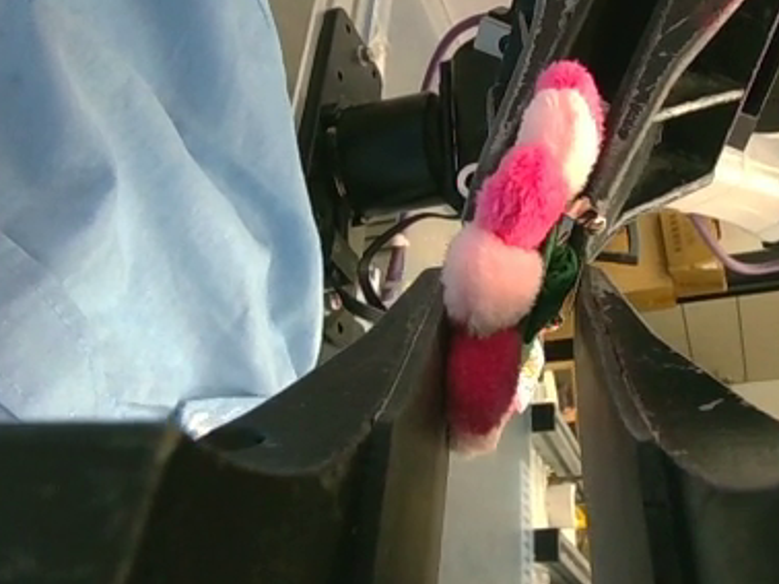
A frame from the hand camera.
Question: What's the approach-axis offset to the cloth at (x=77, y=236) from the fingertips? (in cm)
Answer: Something like 4.2 centimeters.

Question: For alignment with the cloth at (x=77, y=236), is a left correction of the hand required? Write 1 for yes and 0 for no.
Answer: 1

